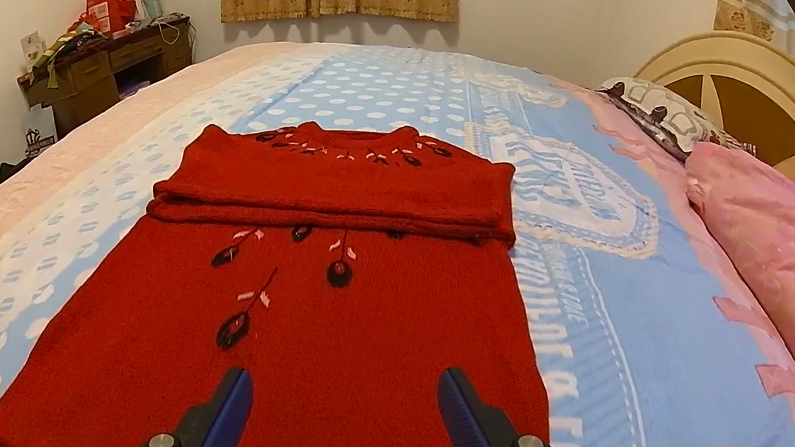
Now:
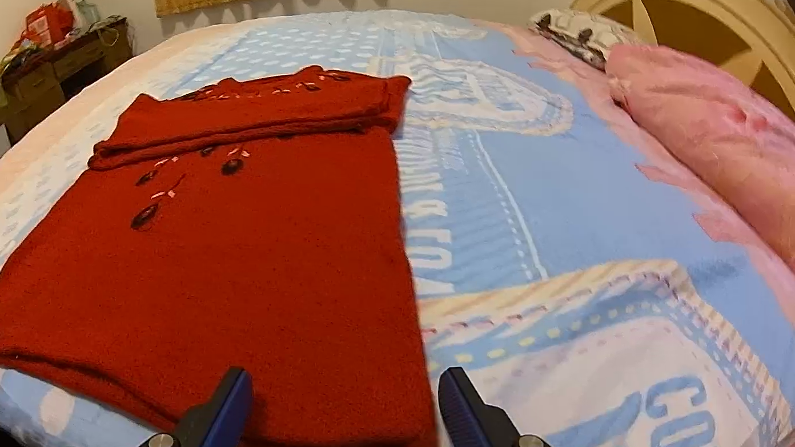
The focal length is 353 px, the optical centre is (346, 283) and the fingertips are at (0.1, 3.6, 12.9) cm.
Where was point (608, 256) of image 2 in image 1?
[696, 443]
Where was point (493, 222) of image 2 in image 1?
[615, 405]
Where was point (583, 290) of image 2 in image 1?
out of view
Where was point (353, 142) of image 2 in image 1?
[471, 259]
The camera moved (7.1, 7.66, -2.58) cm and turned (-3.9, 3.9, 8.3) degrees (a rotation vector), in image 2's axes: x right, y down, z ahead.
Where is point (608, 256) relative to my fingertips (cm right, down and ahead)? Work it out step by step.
Same point in image 1: (696, 443)
Lens distortion: too large to triangulate
Estimated depth: about 17.5 cm
Right of the camera: about 16.4 cm
Down from the camera: about -1.7 cm
Offset = (right, down, depth) - fingertips = (16.4, -1.7, 17.5) - (0.1, 3.6, 12.9) = (16.3, -5.3, 4.6) cm
Would closing now pinch that exact spot? no
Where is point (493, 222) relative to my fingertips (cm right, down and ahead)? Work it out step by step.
Same point in image 1: (615, 405)
Lens distortion: too large to triangulate
Estimated depth: about 20.2 cm
Right of the camera: about 9.1 cm
Down from the camera: about -3.8 cm
Offset = (right, down, depth) - fingertips = (9.1, -3.8, 20.2) - (0.1, 3.6, 12.9) = (9.0, -7.4, 7.3) cm
Would closing now pinch that exact spot? no
